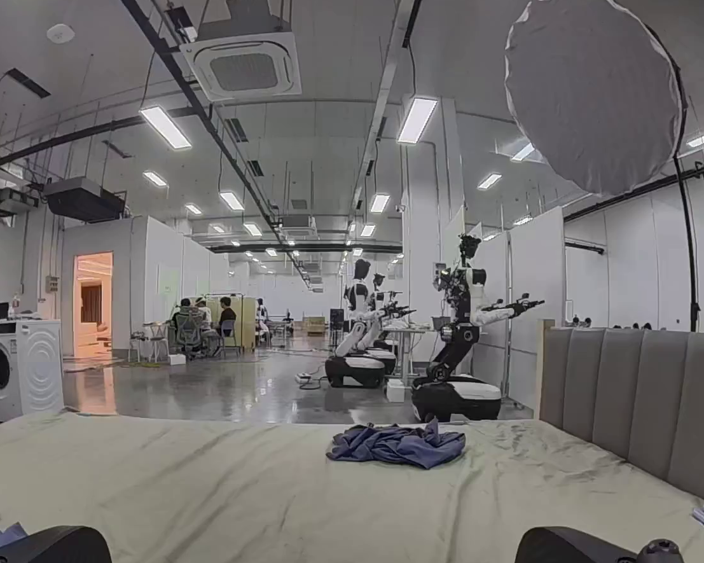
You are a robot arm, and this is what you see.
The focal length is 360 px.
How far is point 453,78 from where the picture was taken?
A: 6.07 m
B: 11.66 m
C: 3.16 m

A

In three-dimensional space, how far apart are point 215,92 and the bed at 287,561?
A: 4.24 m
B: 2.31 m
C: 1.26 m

A

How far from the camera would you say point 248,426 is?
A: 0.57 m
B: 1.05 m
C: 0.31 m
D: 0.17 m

B

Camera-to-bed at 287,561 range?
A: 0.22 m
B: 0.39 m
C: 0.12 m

B

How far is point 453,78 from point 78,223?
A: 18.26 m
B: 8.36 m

B

